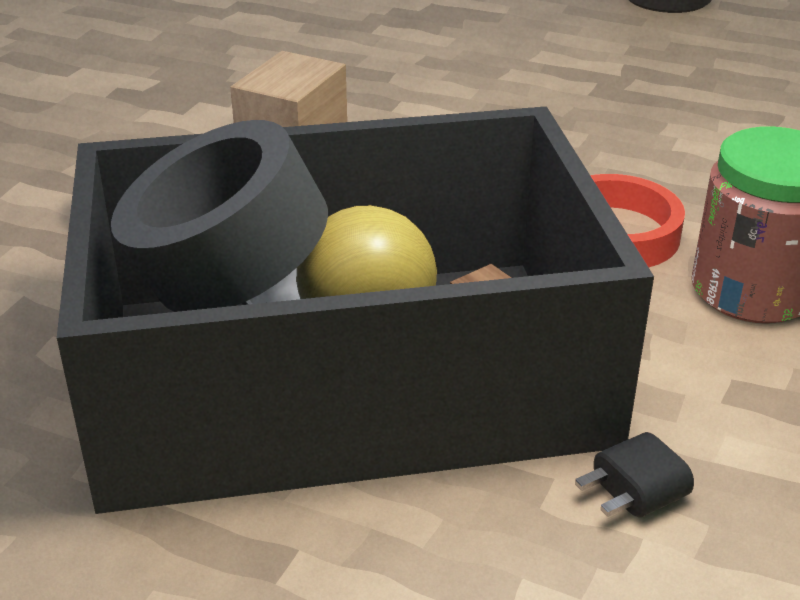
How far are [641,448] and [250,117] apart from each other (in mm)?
409

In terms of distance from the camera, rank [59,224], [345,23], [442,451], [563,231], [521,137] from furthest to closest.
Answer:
[345,23], [59,224], [521,137], [563,231], [442,451]

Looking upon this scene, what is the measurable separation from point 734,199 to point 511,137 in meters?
0.146

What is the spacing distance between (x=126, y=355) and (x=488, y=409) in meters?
0.196

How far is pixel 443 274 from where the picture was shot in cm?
79.5

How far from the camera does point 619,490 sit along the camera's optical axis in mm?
615

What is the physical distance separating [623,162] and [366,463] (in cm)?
41.8

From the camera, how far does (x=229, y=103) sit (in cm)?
102.0

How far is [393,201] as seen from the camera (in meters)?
0.755

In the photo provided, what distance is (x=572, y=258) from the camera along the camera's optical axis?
2.250 feet

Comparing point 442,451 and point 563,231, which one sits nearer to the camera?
point 442,451

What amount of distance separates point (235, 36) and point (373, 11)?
153 millimetres

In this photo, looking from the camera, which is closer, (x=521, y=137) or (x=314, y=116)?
(x=521, y=137)

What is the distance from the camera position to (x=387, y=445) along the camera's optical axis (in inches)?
24.52

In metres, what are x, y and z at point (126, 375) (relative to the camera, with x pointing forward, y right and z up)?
(0.564, -0.136, -0.037)

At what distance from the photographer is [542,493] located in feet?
2.058

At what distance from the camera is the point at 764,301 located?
29.02 inches

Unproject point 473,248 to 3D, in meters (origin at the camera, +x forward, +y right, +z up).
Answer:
(0.788, 0.051, 0.036)

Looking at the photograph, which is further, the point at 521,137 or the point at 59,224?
the point at 59,224

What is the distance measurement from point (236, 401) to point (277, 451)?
4.3 centimetres

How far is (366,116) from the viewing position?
39.34 inches

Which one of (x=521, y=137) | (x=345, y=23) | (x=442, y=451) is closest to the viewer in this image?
(x=442, y=451)

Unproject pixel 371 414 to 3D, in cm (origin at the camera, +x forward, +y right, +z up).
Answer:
(60.8, -1.5, -6.1)
